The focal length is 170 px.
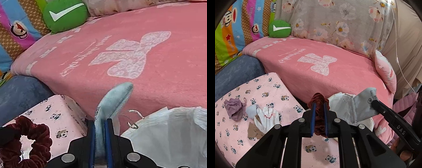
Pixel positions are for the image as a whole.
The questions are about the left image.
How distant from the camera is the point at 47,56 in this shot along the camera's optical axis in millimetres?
836

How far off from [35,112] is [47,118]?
9.2 centimetres

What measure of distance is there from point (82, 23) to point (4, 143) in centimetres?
118.7

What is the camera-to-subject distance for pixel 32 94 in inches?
31.71

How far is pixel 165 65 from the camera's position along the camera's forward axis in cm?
39.9

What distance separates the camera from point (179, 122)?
1.011 feet

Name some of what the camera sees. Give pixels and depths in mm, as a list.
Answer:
- grey drawstring pouch (113, 101): 138 mm
- pink blanket (206, 72): 318 mm

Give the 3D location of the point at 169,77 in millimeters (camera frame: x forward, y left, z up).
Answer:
(357, -149, 14)

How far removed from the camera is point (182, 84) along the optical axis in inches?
12.76

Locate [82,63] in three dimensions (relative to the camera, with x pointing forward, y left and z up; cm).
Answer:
(58.9, 7.5, 7.5)

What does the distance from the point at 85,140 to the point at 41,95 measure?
81.0cm

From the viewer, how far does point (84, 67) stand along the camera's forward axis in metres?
0.546

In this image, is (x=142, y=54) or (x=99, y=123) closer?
(x=99, y=123)

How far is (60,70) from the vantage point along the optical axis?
24.36 inches

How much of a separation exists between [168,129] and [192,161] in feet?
0.412

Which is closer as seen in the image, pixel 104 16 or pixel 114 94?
pixel 114 94

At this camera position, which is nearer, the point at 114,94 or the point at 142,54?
the point at 114,94

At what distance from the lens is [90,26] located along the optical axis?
992 millimetres
